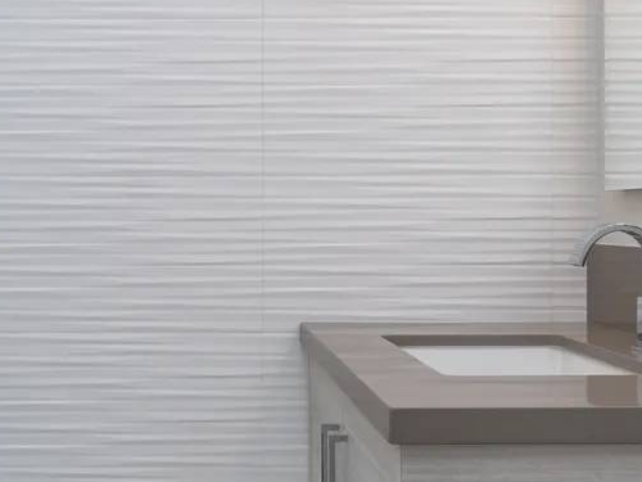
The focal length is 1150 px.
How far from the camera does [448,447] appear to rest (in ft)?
4.29

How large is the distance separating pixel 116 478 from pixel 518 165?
3.32ft

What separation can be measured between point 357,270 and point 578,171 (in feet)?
1.59

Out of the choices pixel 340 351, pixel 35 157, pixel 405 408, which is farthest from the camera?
pixel 35 157

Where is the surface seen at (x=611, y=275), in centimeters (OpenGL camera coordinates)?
(54, -6, -224)

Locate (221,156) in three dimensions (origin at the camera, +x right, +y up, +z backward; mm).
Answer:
(-198, 168, -2279)

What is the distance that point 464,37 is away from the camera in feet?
7.61

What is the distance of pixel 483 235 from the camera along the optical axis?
2345mm

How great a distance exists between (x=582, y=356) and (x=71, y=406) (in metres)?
0.98

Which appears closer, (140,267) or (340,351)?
(340,351)

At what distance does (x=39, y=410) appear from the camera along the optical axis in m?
2.25

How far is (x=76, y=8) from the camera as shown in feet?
7.35

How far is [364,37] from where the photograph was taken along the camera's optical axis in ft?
7.53

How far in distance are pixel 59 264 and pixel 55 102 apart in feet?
1.05

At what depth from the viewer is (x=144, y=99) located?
225 centimetres

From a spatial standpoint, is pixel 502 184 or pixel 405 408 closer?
pixel 405 408

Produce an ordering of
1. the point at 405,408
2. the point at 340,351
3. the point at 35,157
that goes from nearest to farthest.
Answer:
the point at 405,408 → the point at 340,351 → the point at 35,157

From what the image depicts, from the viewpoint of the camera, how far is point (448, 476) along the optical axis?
1306 millimetres

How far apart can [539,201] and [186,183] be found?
0.71 m

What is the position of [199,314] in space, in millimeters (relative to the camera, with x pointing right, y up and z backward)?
(-242, -145, -2285)

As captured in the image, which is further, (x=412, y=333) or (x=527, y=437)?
(x=412, y=333)

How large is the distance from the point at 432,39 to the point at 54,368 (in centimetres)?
99

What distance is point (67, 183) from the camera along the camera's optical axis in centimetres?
225
